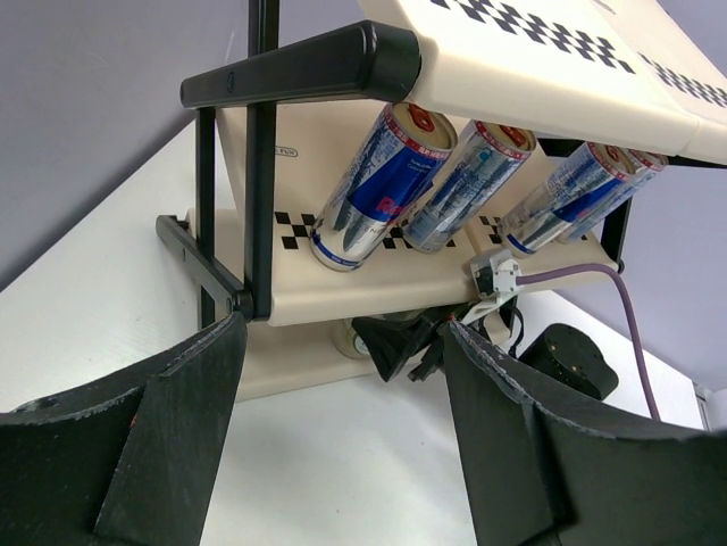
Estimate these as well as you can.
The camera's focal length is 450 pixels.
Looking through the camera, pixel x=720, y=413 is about 92.3 cm away.
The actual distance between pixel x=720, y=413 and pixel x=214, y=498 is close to 102.6 cm.
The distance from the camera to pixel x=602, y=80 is 24.2 cm.
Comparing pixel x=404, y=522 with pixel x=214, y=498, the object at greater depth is pixel x=404, y=522.
